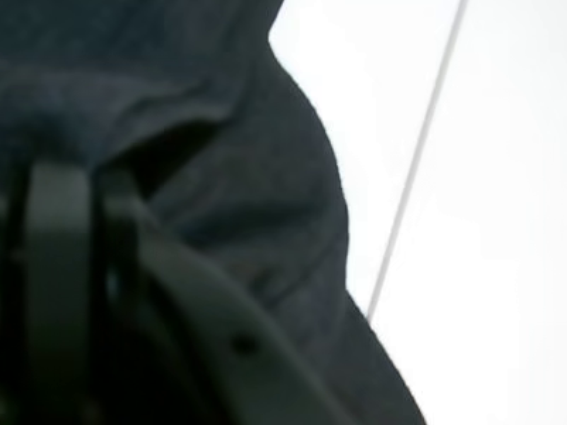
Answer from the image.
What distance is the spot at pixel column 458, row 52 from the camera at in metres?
0.207 m
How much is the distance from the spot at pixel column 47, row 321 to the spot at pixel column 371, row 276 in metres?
0.126 m
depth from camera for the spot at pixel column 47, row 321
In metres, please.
0.088 m
